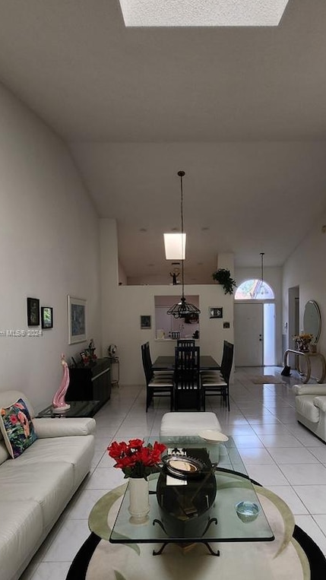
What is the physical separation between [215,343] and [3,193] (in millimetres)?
5437

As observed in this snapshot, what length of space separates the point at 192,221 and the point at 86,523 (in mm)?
6192

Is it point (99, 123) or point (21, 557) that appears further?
point (99, 123)

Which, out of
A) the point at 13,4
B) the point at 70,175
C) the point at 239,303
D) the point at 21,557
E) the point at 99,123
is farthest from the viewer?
the point at 239,303

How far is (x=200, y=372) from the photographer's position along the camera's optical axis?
579cm

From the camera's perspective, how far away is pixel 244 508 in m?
1.81

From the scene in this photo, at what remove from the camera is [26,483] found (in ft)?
7.13

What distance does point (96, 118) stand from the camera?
4650 millimetres

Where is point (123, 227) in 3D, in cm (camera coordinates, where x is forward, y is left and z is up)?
(802, 82, 128)

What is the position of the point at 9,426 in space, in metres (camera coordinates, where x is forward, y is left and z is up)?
(2.69, 1.16, -1.06)

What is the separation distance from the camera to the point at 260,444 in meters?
3.72

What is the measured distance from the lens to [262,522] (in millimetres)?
1654

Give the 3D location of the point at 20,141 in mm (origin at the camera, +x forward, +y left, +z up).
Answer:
(4039, 1453, 1499)

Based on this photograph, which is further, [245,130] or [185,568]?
[245,130]

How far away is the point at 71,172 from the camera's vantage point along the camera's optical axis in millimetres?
5821

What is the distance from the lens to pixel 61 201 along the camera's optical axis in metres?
5.23

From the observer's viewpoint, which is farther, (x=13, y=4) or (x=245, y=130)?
(x=245, y=130)

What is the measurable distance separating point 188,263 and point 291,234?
2.79 metres

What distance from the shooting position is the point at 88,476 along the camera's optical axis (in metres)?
3.06

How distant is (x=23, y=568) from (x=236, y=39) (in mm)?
4081

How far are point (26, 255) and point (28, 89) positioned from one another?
1.62 m

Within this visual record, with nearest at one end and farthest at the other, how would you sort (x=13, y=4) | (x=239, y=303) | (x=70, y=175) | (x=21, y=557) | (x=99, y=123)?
(x=21, y=557) → (x=13, y=4) → (x=99, y=123) → (x=70, y=175) → (x=239, y=303)

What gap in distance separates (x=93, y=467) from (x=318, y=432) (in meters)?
2.49
